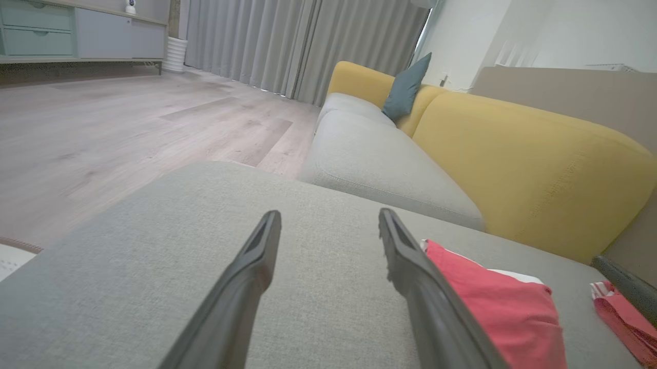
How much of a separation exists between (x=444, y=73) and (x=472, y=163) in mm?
1669

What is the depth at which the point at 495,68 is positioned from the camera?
152.2cm

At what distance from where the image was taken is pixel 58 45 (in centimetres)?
146.7

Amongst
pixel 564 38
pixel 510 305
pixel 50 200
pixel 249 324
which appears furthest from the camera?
pixel 564 38

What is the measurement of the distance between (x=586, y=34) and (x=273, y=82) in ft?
10.613

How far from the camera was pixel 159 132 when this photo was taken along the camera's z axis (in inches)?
53.24

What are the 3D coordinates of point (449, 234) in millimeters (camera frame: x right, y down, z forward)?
(226, 73, 466)

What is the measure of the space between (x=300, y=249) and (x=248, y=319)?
9.84 inches

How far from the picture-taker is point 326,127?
3.818 feet

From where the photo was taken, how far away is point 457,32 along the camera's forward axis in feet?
7.050

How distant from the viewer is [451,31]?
2.290 m

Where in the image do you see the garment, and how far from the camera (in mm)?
[503,313], 230 mm

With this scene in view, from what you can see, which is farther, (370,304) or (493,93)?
(493,93)

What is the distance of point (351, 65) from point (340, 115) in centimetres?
164.0

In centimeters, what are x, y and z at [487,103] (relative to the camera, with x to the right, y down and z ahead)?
(66.9, -38.9, 103.8)

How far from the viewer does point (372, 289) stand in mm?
288

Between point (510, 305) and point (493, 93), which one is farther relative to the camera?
point (493, 93)

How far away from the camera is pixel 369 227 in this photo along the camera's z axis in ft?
1.321
